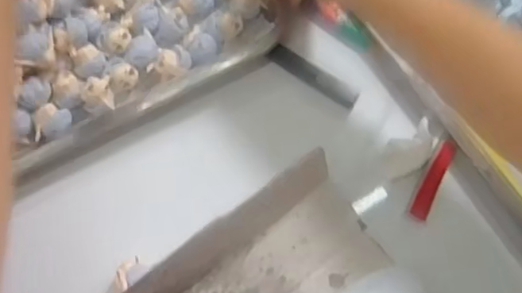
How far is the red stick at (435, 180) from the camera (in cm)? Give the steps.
Edges: (450, 139), (414, 220)
True size ~ 6.5 cm
Size in the image = sqrt((450 - 414)**2 + (220 - 139)**2) = 89 px
Focal length ~ 590 px
Distance from the camera = focal length * true size / size in the image = 590 * 6.5 / 89 = 43.1 cm
